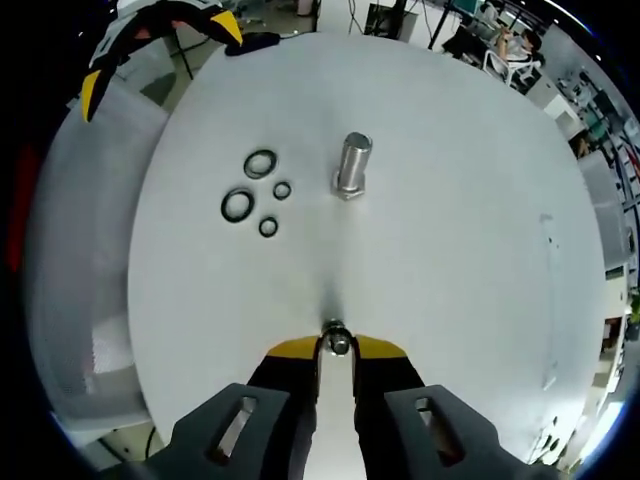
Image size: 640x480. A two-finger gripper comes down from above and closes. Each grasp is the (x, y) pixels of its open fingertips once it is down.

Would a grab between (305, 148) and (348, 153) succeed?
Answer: No

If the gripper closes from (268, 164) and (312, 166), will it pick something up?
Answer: No

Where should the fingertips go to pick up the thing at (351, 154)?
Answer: [[325, 161], [377, 176]]

